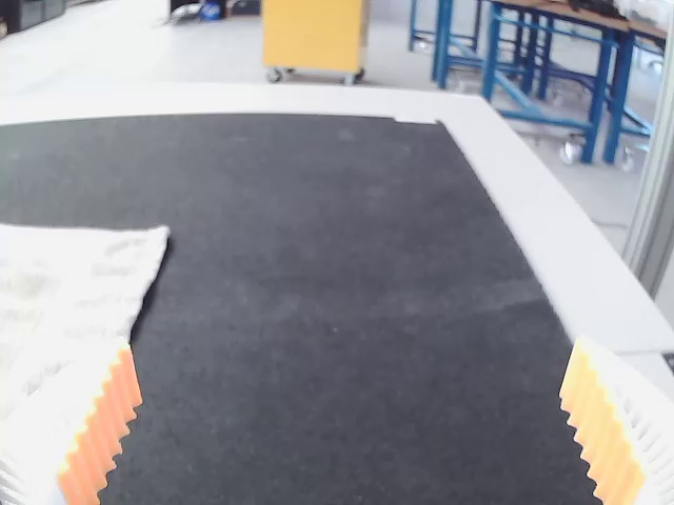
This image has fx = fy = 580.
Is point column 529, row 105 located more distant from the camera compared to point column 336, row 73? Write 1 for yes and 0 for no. 0
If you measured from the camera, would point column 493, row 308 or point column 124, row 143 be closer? Point column 493, row 308
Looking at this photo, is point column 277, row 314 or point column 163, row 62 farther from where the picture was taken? Point column 163, row 62
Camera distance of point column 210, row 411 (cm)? 34.4 cm
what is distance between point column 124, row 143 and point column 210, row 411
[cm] 52.1 cm
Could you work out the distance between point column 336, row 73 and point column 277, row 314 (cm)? 319.0 cm
